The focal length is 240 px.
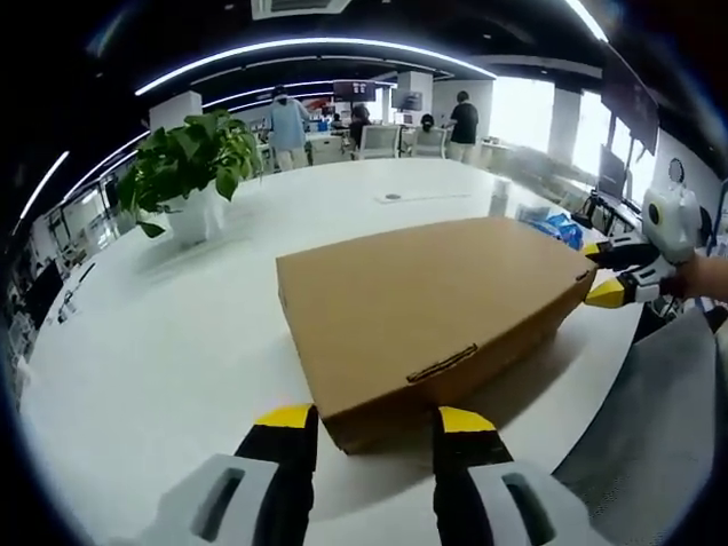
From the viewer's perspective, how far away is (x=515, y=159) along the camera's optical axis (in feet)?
11.309

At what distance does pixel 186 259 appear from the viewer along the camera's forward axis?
1.341 ft

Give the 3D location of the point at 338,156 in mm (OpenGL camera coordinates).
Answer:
(-347, 1527, -2876)

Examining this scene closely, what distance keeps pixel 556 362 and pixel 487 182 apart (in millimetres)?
818

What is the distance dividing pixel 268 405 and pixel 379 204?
0.487 metres

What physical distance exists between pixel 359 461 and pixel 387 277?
0.467ft

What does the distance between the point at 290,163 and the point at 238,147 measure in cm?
240.4

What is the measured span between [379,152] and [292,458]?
2860 mm

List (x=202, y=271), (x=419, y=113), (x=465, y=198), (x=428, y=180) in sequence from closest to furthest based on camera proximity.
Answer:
(x=202, y=271), (x=465, y=198), (x=428, y=180), (x=419, y=113)

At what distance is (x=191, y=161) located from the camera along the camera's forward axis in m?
0.333

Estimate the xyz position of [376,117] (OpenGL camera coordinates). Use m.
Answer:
(0.218, 3.523, -4.609)

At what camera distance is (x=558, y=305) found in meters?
0.132

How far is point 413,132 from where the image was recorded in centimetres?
286.1

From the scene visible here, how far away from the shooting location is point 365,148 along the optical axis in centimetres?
240.8

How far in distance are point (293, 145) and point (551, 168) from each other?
159.80 inches

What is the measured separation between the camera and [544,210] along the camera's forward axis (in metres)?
0.452

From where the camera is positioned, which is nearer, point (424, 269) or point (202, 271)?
point (424, 269)

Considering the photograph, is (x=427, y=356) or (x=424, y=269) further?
(x=424, y=269)

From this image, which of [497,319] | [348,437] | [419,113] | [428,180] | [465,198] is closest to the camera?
[348,437]

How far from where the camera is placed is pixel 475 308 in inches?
4.84

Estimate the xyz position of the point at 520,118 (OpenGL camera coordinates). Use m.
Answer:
(2.999, 3.195, -3.303)

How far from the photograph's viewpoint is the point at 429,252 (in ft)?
0.573

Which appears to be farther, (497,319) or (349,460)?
(349,460)
